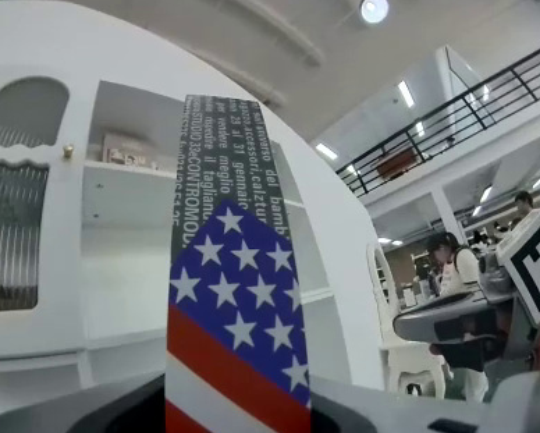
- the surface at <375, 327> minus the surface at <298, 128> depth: -3.49 m.
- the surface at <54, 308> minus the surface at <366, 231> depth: -2.06 m.
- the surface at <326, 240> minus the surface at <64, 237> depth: 1.15 m.
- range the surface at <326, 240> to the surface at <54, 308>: 1.36 m.
